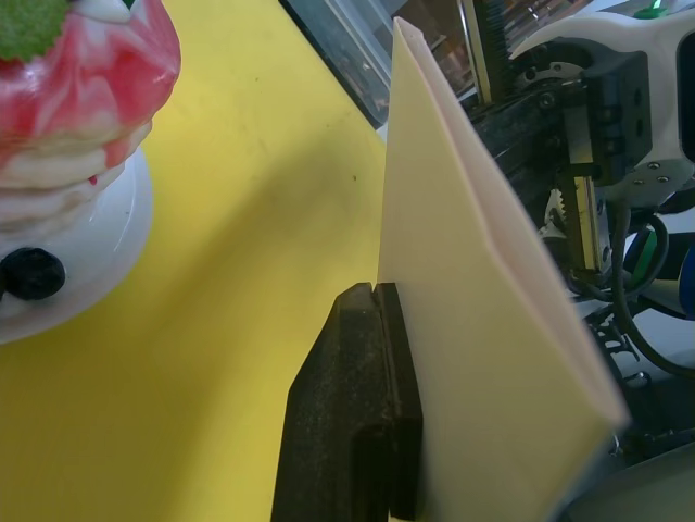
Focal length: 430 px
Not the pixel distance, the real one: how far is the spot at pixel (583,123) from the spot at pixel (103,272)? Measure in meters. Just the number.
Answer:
0.161
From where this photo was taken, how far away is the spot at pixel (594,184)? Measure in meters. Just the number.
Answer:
0.133
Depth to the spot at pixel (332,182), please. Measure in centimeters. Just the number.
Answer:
32.4
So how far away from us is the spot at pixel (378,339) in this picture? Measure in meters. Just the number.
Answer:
0.064
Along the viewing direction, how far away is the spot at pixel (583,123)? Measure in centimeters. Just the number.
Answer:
12.5
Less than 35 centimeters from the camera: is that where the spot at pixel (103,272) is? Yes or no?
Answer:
Yes.
